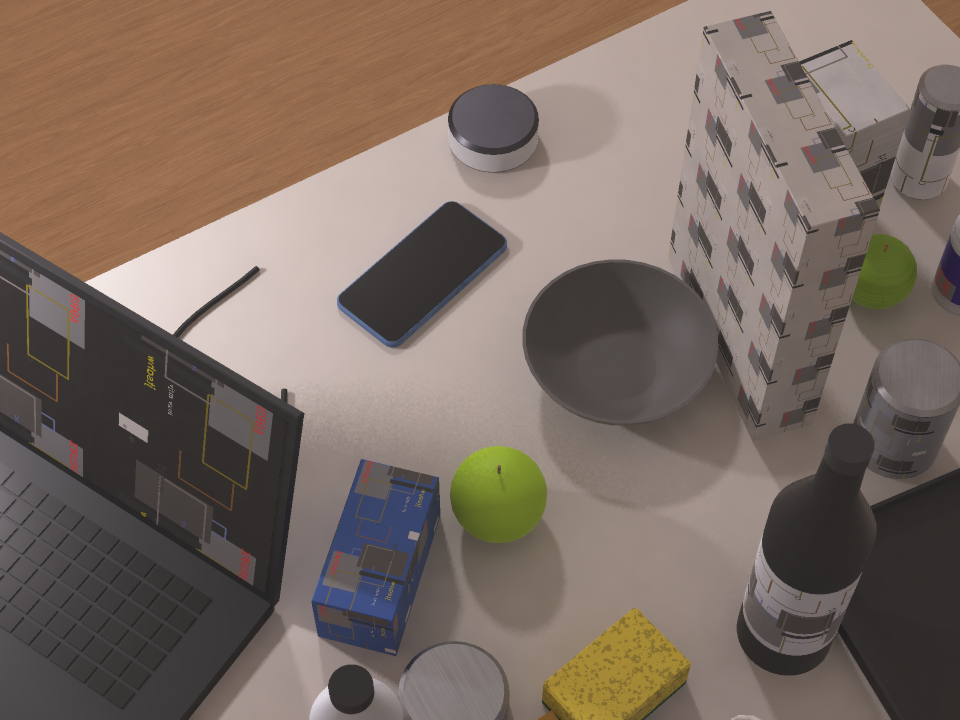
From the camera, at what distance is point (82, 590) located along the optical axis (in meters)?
1.416

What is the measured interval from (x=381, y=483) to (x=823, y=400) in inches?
15.68

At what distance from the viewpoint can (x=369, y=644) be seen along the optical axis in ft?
4.570

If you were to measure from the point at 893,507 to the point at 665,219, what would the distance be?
1.134ft

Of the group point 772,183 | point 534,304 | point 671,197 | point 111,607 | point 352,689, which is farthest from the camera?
point 671,197

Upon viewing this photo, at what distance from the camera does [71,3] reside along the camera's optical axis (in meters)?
2.674

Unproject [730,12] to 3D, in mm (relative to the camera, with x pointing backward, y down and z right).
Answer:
(-1770, -347, 250)

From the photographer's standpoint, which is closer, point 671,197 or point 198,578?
point 198,578

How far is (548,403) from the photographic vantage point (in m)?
1.525

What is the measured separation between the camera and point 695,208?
1490mm

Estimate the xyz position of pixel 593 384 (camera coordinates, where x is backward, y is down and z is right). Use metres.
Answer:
(-1.531, 0.021, 0.098)

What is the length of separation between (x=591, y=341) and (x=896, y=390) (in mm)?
280

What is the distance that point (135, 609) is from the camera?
1.407 metres

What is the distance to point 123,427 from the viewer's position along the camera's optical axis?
1.390 metres

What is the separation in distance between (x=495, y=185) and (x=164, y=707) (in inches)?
22.77

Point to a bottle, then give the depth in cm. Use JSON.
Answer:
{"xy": [810, 560], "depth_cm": 123.1}

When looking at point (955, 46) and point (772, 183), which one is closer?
point (772, 183)

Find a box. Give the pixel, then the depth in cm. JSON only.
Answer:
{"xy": [377, 557], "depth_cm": 137.1}

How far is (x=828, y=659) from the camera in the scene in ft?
4.589
